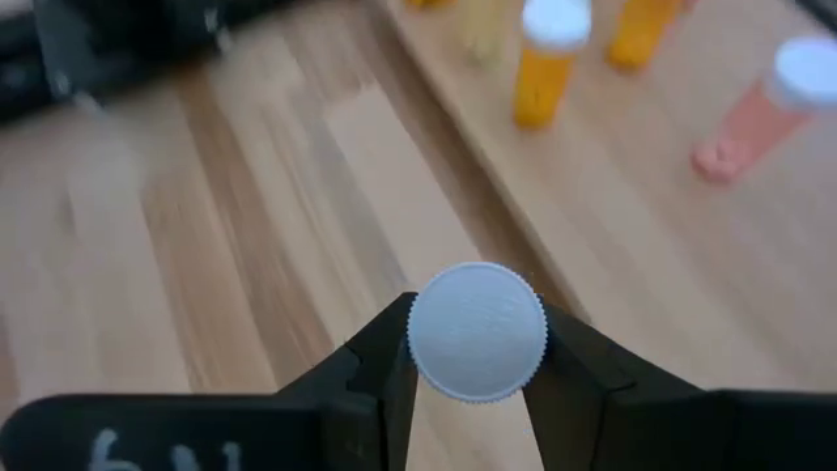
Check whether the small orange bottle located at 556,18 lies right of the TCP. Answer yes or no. Yes.
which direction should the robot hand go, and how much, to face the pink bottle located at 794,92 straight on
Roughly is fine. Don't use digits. Twelve centimetres to the right and five centimetres up.
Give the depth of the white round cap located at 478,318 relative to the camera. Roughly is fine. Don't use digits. Eight centimetres.
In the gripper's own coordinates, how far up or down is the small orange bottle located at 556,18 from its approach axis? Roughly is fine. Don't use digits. Eight centimetres up.
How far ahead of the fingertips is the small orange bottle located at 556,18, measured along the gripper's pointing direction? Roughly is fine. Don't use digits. Eight centimetres.
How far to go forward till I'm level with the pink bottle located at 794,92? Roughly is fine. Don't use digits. Six centimetres.
